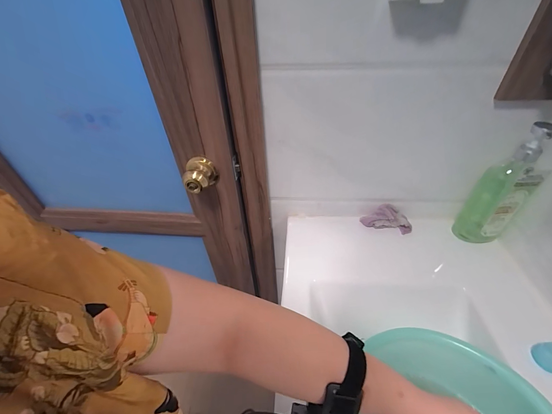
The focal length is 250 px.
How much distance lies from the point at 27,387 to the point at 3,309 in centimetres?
5.6

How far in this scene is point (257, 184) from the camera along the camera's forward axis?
2.009 ft

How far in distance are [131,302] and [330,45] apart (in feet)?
1.73

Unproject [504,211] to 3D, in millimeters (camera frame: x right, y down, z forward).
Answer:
(480, 9, 513)

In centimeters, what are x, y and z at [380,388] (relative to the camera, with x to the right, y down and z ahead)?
(10.3, 17.9, 24.3)

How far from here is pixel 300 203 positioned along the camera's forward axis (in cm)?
65.7

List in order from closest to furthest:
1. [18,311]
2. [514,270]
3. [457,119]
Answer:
[18,311] → [457,119] → [514,270]

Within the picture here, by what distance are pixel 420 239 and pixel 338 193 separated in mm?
261

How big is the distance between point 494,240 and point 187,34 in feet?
2.52

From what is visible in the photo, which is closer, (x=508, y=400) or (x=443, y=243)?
(x=508, y=400)

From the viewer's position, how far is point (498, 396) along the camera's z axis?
0.37 meters

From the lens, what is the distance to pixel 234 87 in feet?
1.59

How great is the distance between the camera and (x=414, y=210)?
638 mm

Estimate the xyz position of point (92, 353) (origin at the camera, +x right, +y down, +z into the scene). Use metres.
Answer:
(-0.100, 0.080, 0.139)

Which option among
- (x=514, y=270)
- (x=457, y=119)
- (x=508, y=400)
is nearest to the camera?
(x=508, y=400)

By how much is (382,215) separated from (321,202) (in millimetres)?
153

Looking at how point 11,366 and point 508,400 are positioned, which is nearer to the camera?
point 11,366

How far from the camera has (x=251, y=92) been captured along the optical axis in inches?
18.60

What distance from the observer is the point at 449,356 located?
422 mm

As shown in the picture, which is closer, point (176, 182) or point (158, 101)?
point (158, 101)

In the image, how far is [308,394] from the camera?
248mm

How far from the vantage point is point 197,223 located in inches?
27.41

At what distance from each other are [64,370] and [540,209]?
753 mm
